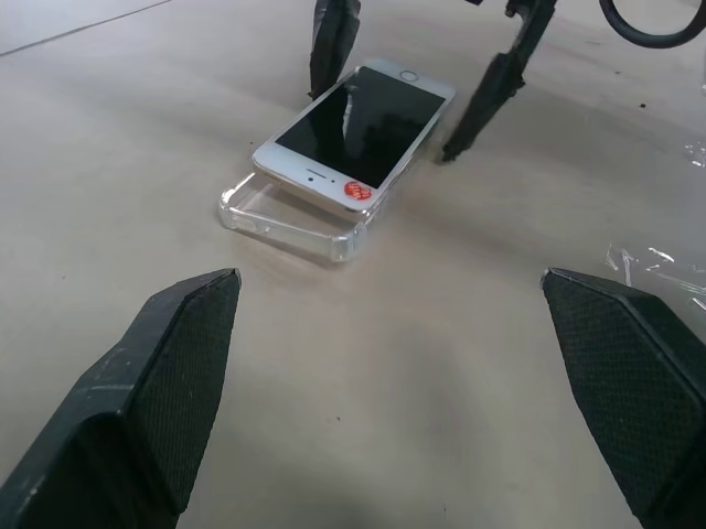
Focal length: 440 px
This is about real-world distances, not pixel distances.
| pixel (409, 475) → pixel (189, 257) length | 97 mm |
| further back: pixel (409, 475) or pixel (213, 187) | pixel (213, 187) |
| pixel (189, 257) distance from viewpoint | 147 mm |
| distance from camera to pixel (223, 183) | 173 mm |
